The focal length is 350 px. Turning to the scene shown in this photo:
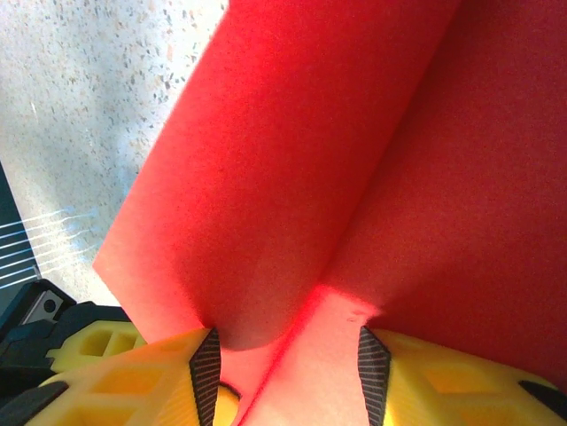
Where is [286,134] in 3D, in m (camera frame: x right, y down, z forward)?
(0.000, -0.016, 0.068)

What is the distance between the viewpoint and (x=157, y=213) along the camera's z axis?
0.264 feet

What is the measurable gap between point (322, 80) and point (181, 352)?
6.3 cm

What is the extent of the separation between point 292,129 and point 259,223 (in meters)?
0.022

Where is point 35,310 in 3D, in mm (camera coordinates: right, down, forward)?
(-110, 41, 151)

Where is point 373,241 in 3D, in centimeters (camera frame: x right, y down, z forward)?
(2.1, 0.6, 8.1)

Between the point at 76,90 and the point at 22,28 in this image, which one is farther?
the point at 22,28

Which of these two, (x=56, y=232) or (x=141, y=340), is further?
(x=56, y=232)

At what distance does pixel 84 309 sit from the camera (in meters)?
0.136

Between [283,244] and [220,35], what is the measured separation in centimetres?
4.5

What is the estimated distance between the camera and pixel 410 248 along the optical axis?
0.246 ft

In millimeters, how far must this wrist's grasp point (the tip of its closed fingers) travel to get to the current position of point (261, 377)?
29

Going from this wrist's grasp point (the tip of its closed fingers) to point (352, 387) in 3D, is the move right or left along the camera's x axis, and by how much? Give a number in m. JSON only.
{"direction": "right", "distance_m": 0.019}

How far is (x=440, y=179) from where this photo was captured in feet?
0.218

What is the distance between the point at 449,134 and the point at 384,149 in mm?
13

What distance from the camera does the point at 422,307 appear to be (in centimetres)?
7.7

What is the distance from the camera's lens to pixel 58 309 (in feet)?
0.521

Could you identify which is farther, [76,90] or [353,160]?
[76,90]

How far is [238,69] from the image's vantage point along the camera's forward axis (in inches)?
2.53

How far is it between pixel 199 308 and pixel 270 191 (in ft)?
0.130

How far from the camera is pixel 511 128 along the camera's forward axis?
0.183 feet

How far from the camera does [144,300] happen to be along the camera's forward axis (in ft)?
0.317

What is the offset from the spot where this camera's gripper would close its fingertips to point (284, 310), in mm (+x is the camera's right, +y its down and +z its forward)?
(-1, -9, 1)

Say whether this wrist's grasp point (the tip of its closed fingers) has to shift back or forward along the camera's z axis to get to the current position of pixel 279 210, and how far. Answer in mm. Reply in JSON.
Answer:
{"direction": "back", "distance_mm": 17}

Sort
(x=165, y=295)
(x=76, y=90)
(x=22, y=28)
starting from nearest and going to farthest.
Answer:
1. (x=165, y=295)
2. (x=76, y=90)
3. (x=22, y=28)

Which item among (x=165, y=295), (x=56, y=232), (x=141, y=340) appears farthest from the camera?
(x=56, y=232)

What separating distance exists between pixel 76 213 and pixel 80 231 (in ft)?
0.059
